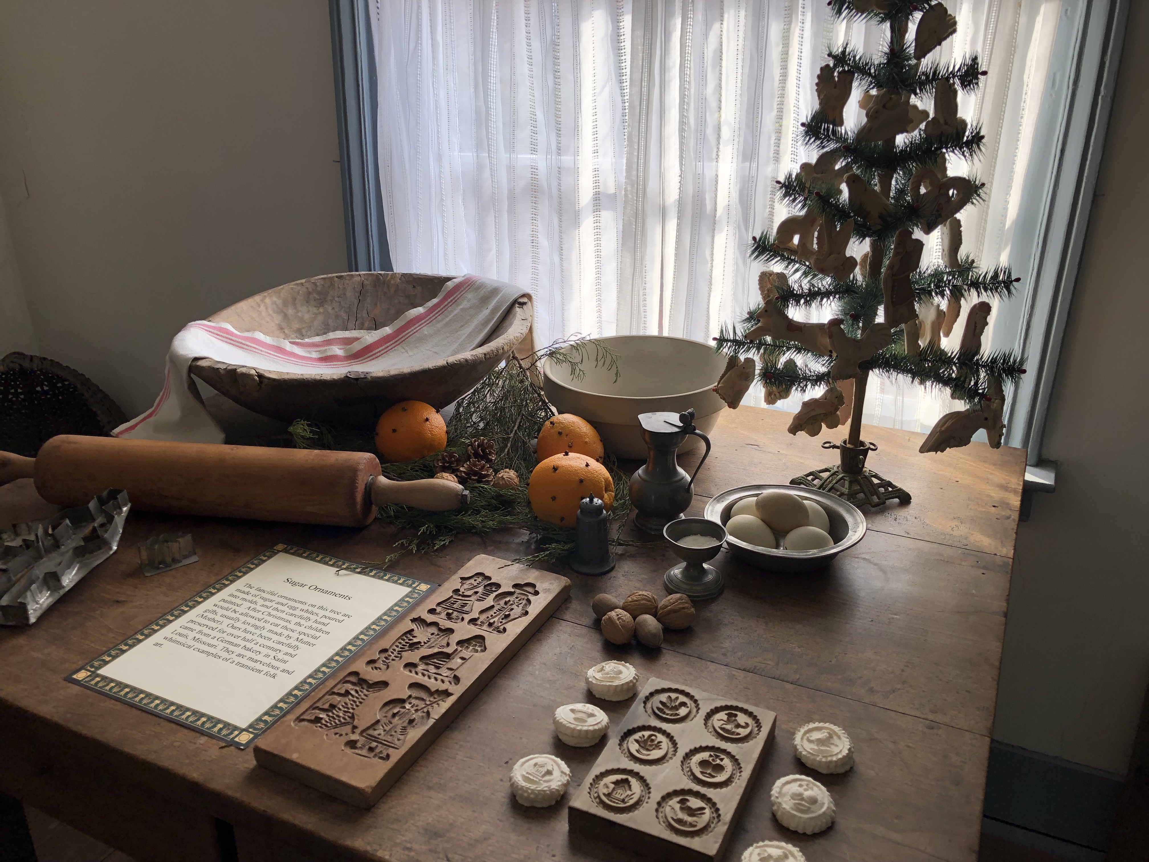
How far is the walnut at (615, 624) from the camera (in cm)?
78.9
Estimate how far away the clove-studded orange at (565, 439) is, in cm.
108.4
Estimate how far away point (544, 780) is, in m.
0.608
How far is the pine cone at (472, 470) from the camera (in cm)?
108.5
